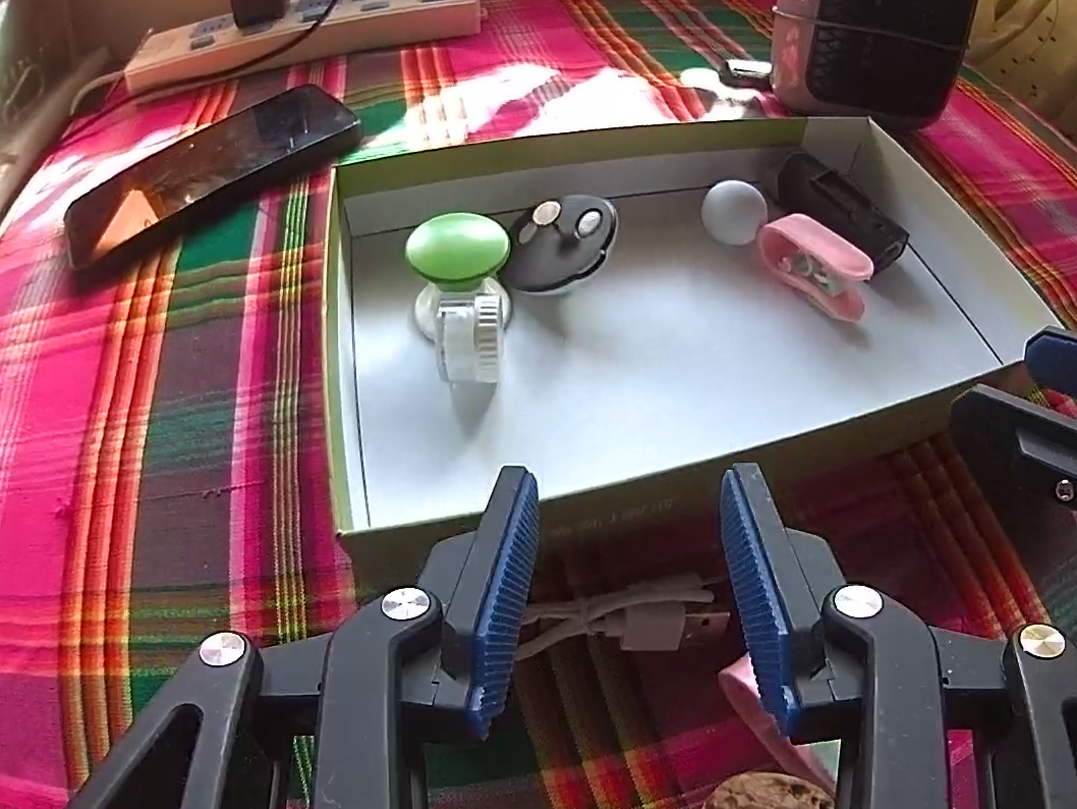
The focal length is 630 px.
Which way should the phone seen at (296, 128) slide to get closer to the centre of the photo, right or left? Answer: right
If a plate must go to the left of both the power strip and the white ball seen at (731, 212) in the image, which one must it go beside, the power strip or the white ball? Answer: the power strip
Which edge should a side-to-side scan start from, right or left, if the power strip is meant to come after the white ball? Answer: right
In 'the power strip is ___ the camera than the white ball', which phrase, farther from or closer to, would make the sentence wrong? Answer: closer to
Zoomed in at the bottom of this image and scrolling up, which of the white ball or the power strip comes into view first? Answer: the white ball
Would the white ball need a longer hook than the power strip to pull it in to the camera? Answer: no
